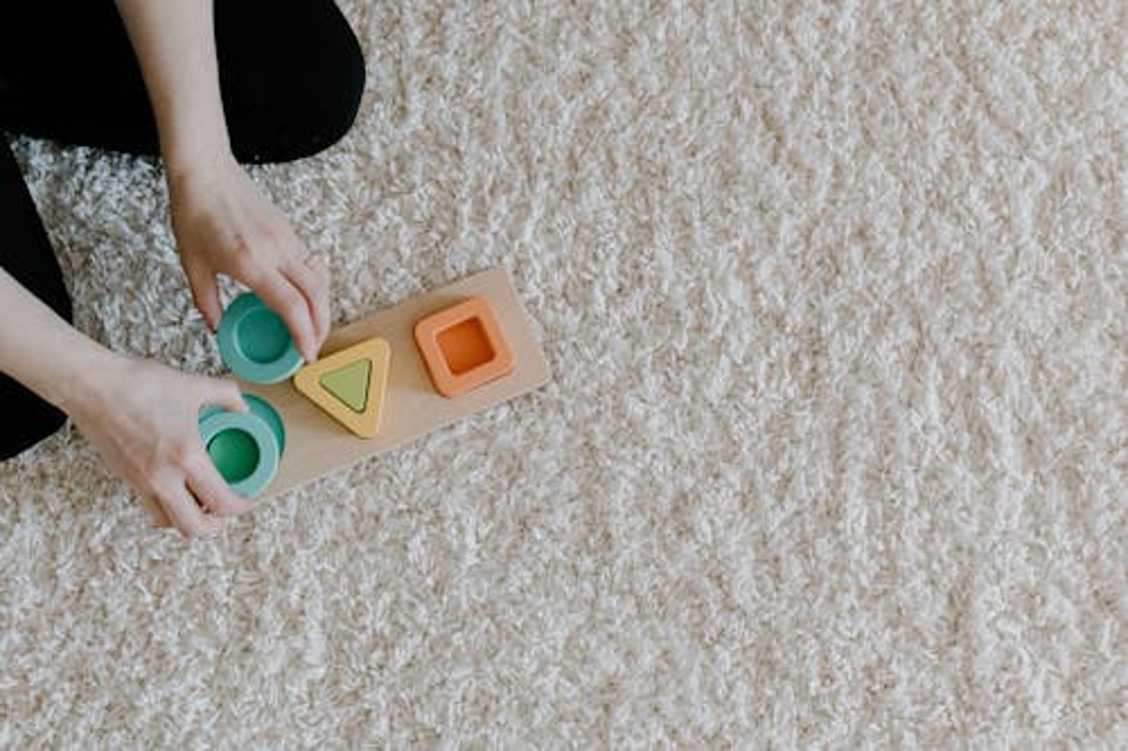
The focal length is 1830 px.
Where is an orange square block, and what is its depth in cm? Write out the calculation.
Location: (463, 346)
Edges: (443, 310), (486, 382)
Size in pixels = √((486 − 443)² + (382 − 310)²) = 84 px
Real size ≈ 5.7 cm
Depth = focal length × real size / size in pixels = 1830 × 5.7 / 84 = 124.2 cm
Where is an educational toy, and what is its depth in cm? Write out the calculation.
Location: (400, 382)
Edges: (265, 492), (524, 314)
Size in pixels = √((524 − 265)² + (492 − 314)²) = 314 px
Real size ≈ 21.4 cm
Depth = focal length × real size / size in pixels = 1830 × 21.4 / 314 = 124.7 cm
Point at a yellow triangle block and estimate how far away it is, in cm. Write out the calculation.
Location: (344, 391)
Edges: (316, 404), (391, 355)
Size in pixels = √((391 − 316)² + (404 − 355)²) = 90 px
Real size ≈ 6.0 cm
Depth = focal length × real size / size in pixels = 1830 × 6.0 / 90 = 122.0 cm
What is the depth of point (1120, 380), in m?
1.269
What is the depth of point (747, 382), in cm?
126.3
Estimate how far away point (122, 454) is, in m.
1.130
